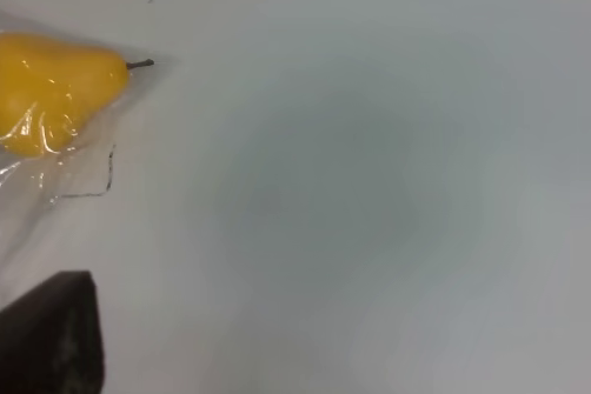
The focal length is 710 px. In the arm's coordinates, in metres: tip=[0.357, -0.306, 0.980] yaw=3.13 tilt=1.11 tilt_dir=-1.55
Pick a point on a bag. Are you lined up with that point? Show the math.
Bag: pixel (14, 169)
Going straight down, the gripper lands: below the image
Error right in the image ≈ -0.226 m
Error up in the image ≈ 0.229 m
Image right, in the arm's axes = (cos(yaw), sin(yaw)) = (cos(3.13), sin(3.13)) = (-1.000, 0.012)
Image up, in the arm's axes = (-sin(yaw), cos(yaw)) = (-0.012, -1.000)
Move = error right · image right + error up · image up = -0.226 · (-1.000, 0.012) + 0.229 · (-0.012, -1.000) = (0.223, -0.232) m
New position = tip + move = (0.357, -0.306) + (0.223, -0.232) = (0.580, -0.538) m
Distance to move = √(0.223² + (-0.232)²) = 0.322 m
Lined up (within 0.02 m)? 0.322 ≥ 0.02, so no
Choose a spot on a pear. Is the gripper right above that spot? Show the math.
Pear: pixel (41, 87)
Going straight down, the gripper lands: below the image
Error right in the image ≈ -0.196 m
Error up in the image ≈ 0.253 m
Image right, in the arm's axes = (cos(yaw), sin(yaw)) = (cos(3.13), sin(3.13)) = (-1.000, 0.012)
Image up, in the arm's axes = (-sin(yaw), cos(yaw)) = (-0.012, -1.000)
Move = error right · image right + error up · image up = -0.196 · (-1.000, 0.012) + 0.253 · (-0.012, -1.000) = (0.193, -0.255) m
New position = tip + move = (0.357, -0.306) + (0.193, -0.255) = (0.550, -0.561) m
Distance to move = √(0.193² + (-0.255)²) = 0.320 m
Lined up (within 0.02 m)? 0.320 ≥ 0.02, so no
